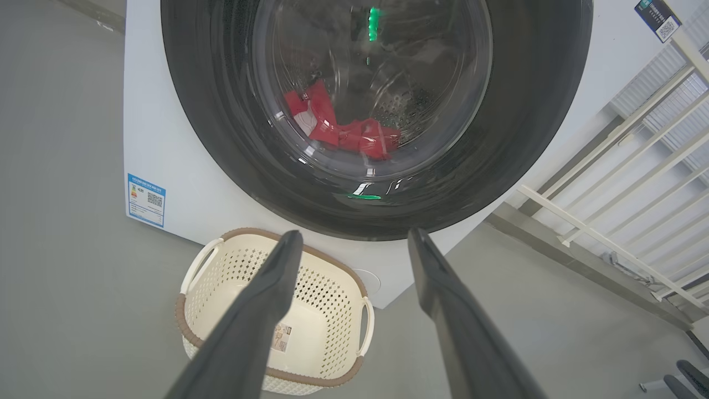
Q: How far does the surface at x=345, y=152 lie from the point of view of this shot?
A: 441 millimeters.
Q: How far does the camera sit from the white railing at x=637, y=167?
A: 1187 millimeters.
Q: As seen in the photo, which lies farther from the camera: the surface at x=95, y=278 or the surface at x=616, y=54?
A: The surface at x=95, y=278.
Q: Is the surface at x=569, y=221 or is the surface at x=140, y=352 the farther one from the camera?
A: The surface at x=569, y=221.
Q: I need to know which of the surface at x=620, y=223 and the surface at x=609, y=18 is farther from the camera.
A: The surface at x=620, y=223.
Q: Please give distance of the surface at x=609, y=18 from the surface at x=569, y=221.
A: 1454 millimeters.
